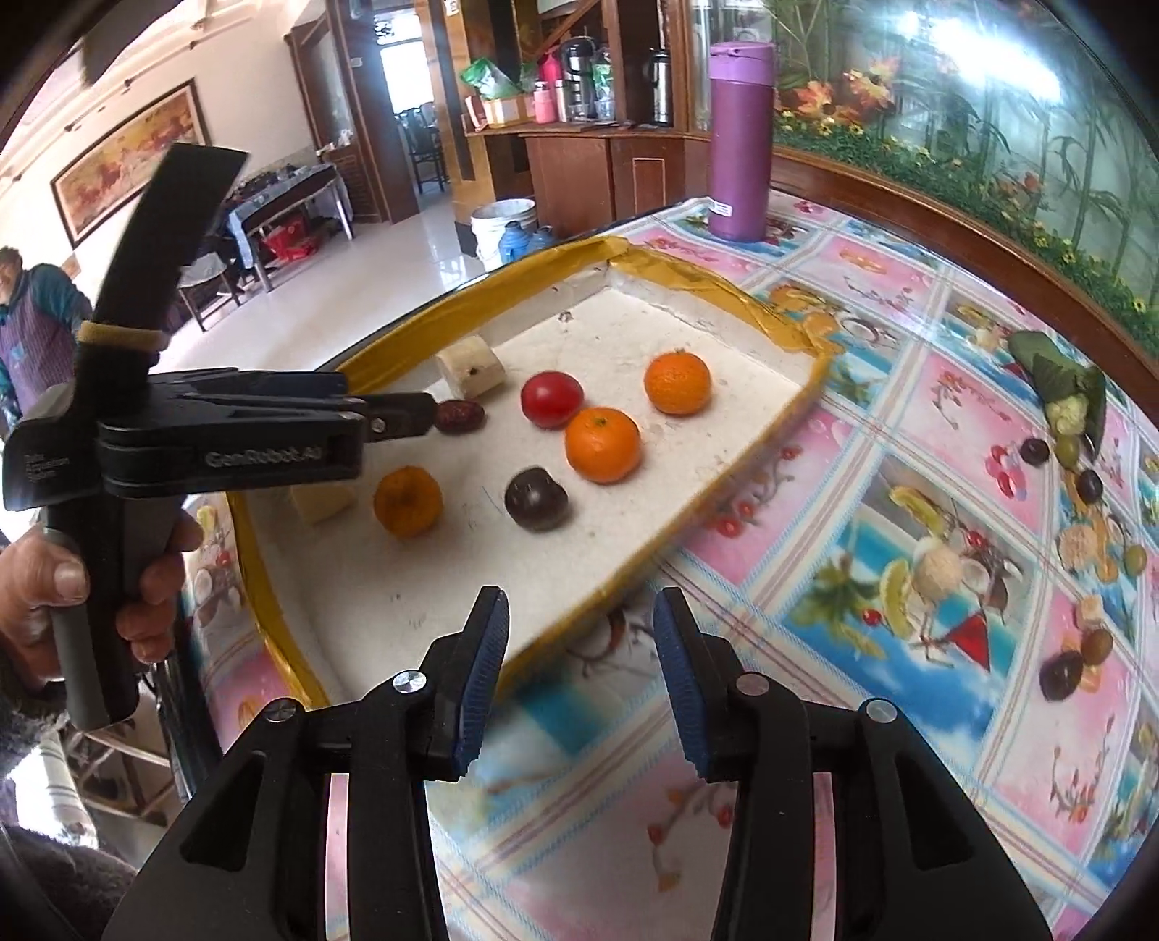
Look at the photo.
Can you estimate how wide the dark round fruit at (537, 501) actually is? A rough figure will do. Use a full sentence. The estimated width of the dark round fruit at (537, 501) is 3 cm.
Estimate the distance that separates the tray at (352, 602) and the dark round fruit at (537, 501). A rough figure will do. Use a full sentence. A straight line from the tray at (352, 602) to the dark round fruit at (537, 501) would be 10 cm long.
How far away does the tray at (352, 602) sit from the point where this was shot? A rough figure will do. Use a full sentence. The distance from the camera to the tray at (352, 602) is 18 cm.
Estimate the distance from the camera to the dark round fruit at (537, 501). A rough figure will do. Use a full sentence. From where the picture was taken, the dark round fruit at (537, 501) is about 18 cm away.
